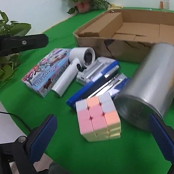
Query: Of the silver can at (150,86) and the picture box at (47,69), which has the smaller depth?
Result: silver can
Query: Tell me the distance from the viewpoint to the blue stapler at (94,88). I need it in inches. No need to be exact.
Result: 10
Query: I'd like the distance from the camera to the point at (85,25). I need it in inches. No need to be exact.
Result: 17
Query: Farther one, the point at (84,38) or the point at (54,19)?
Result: point at (54,19)
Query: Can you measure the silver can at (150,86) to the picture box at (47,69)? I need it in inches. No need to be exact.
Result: 12
